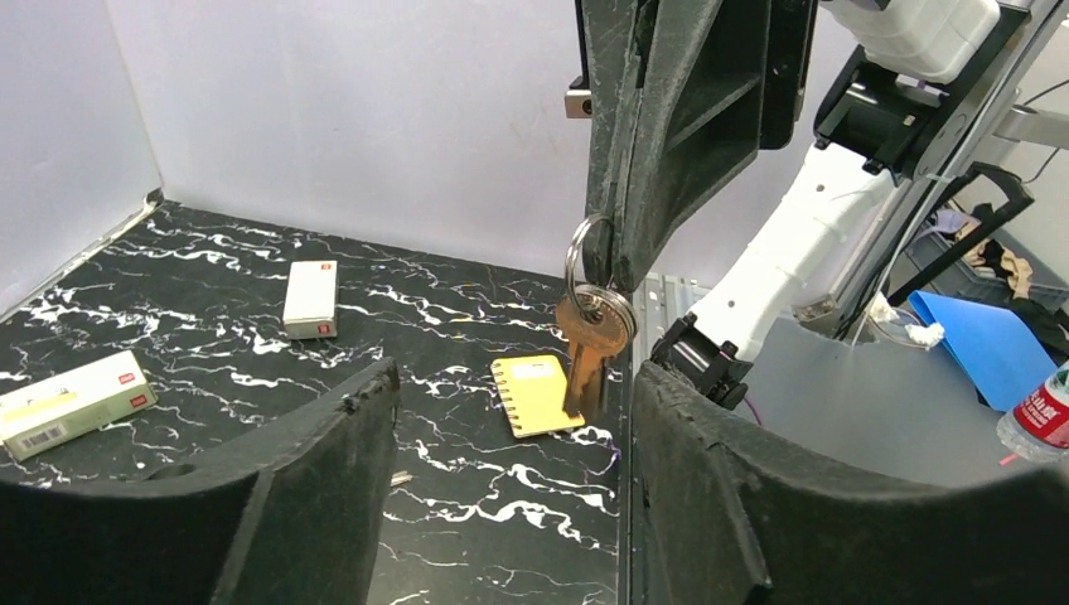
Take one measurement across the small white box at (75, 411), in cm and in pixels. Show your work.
Physical size ≈ 6.2 cm
Opposite edges: (60, 375), (84, 433)
Size in pixels = √((84 - 60)² + (433 - 375)²) = 63 px
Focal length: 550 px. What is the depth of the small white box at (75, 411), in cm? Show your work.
Depth = focal length × physical size / size in pixels = 550 × 6.2 / 63 = 54.1 cm
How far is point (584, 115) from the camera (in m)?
0.197
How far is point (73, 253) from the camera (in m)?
0.703
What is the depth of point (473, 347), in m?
0.669
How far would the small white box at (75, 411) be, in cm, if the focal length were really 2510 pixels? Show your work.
Depth = focal length × physical size / size in pixels = 2510 × 6.2 / 63 = 247.0 cm
